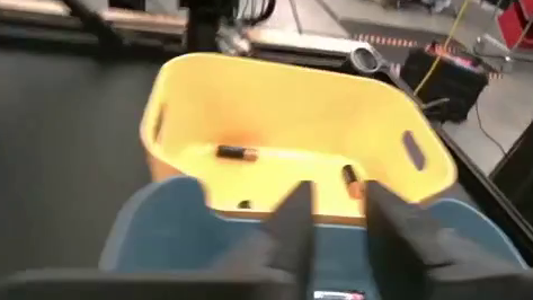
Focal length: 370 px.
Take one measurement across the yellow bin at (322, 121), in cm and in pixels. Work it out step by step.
Real span ≈ 28.0 cm
Edge pixels: (142, 121), (454, 171)
Span in pixels = √((454 − 142)² + (171 − 121)²) = 316 px
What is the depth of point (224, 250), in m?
0.298
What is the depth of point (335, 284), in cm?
34.1
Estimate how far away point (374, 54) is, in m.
0.691
